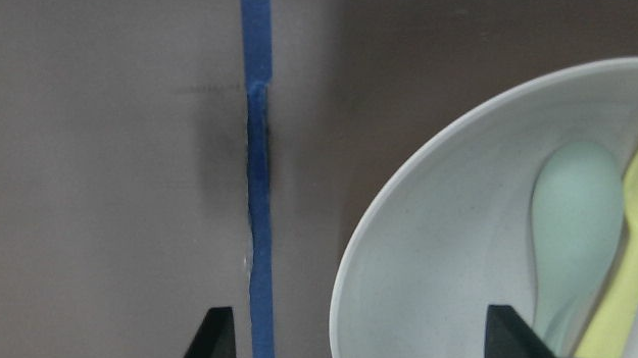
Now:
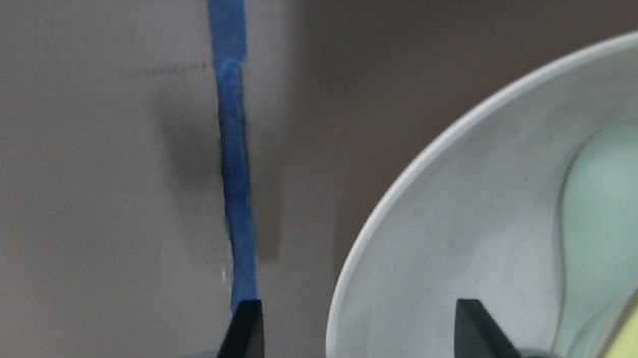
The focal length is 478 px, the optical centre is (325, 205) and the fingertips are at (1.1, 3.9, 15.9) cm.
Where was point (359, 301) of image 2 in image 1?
[358, 288]
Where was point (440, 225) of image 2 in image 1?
[428, 224]
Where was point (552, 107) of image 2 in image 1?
[522, 125]
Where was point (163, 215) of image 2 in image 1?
[197, 208]
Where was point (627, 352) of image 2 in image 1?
[598, 341]
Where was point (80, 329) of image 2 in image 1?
[122, 305]
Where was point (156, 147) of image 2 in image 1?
[195, 150]
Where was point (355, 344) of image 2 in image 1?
[355, 325]
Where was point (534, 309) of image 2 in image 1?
[512, 301]
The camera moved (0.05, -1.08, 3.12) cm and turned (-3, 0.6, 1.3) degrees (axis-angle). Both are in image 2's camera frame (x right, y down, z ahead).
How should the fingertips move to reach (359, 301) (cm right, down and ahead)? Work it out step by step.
Same point in image 1: (358, 288)
Lens distortion: small
With the camera's turn undone = (358, 288) rotated by (3, -0.6, -1.3) degrees = (354, 262)
Parallax in y = 262 - 301 = -39 px
Pixels from centre = 262 - 205 = 57 px
Depth = (focal length * move down - pixels from centre * move ahead) / parallax = (478 * (-1.08) - 57 * 3.12) / (-39) = (-516.24 - 177.84) / (-39) = -694.08 / (-39) = 17.8 cm
Right of the camera = (x - centre x) * depth / focal length = (359 - 325) * 17.8 / 478 = 1.3 cm
Down from the camera = (y - centre y) * depth / focal length = (301 - 205) * 17.8 / 478 = 3.6 cm
Offset = (right, down, depth) - fingertips = (1.3, 3.6, 17.8) - (1.1, 3.9, 15.9) = (0.2, -0.3, 1.9) cm
Between the fingers? no
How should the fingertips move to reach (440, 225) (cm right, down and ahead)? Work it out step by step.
Same point in image 1: (428, 224)
Lens distortion: small
With the camera's turn undone = (428, 224) rotated by (3, -0.6, -1.3) degrees = (423, 197)
Parallax in y = 197 - 225 = -28 px
Pixels from centre = 197 - 205 = -8 px
Depth = (focal length * move down - pixels from centre * move ahead) / parallax = (478 * (-1.08) - (-8) * 3.12) / (-28) = (-516.24 - (-24.96)) / (-28) = -491.28 / (-28) = 17.5 cm
Right of the camera = (x - centre x) * depth / focal length = (440 - 325) * 17.5 / 478 = 4.2 cm
Down from the camera = (y - centre y) * depth / focal length = (225 - 205) * 17.5 / 478 = 0.7 cm
Offset = (right, down, depth) - fingertips = (4.2, 0.7, 17.5) - (1.1, 3.9, 15.9) = (3.1, -3.2, 1.6) cm
Between the fingers? no
